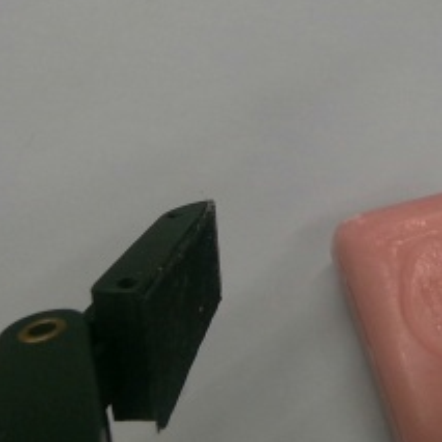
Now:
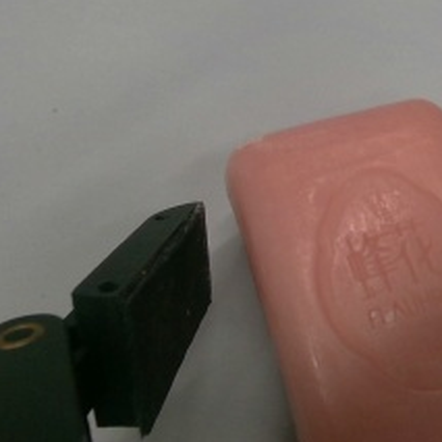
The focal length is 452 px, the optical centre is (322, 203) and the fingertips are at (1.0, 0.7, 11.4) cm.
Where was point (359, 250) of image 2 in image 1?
[427, 287]
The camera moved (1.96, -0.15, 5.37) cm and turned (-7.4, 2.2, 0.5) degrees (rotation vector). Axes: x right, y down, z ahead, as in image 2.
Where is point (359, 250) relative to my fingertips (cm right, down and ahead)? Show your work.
In image 1: (427, 287)
Lens distortion: small
With the camera's turn undone = (427, 287) rotated by (7.4, -2.2, -0.5) degrees = (408, 226)
Shift in x = 408 - 359 = 49 px
Pixels from centre = 408 - 322 = 86 px
Depth = (focal length * move right - pixels from centre * move ahead) / shift = (452 * 1.96 - 86 * 5.37) / 49 = (885.92 - 461.82) / 49 = 424.1 / 49 = 8.7 cm
Right of the camera = (x - centre x) * depth / focal length = (359 - 322) * 8.7 / 452 = 0.7 cm
Down from the camera = (y - centre y) * depth / focal length = (250 - 203) * 8.7 / 452 = 0.9 cm
Offset = (right, down, depth) - fingertips = (0.7, 0.9, 8.7) - (1.0, 0.7, 11.4) = (-0.3, 0.2, -2.7) cm
Between the fingers? maybe
